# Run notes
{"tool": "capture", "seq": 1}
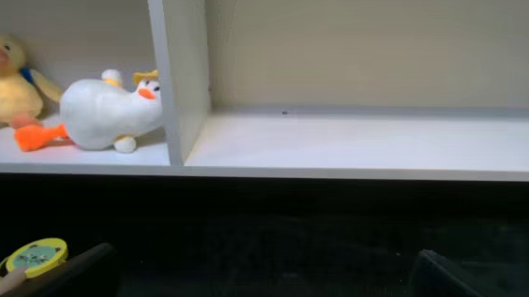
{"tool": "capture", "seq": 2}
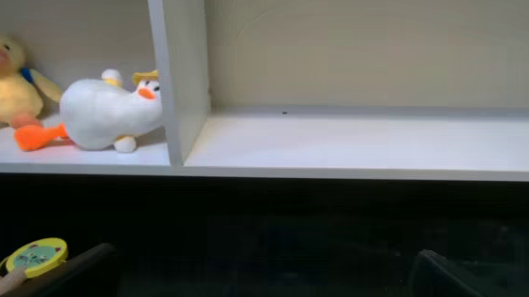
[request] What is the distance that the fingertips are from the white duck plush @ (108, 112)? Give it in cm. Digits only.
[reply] 26.3
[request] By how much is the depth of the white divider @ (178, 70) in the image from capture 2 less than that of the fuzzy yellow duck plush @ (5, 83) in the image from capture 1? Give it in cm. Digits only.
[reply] 6.9
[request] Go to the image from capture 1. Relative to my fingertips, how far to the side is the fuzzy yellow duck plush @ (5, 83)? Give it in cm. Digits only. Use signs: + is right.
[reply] -31.5
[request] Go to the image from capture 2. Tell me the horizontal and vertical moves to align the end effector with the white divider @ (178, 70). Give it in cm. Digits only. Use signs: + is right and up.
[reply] [-8.7, 0.8]
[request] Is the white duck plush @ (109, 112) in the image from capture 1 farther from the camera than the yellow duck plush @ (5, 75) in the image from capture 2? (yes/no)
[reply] No
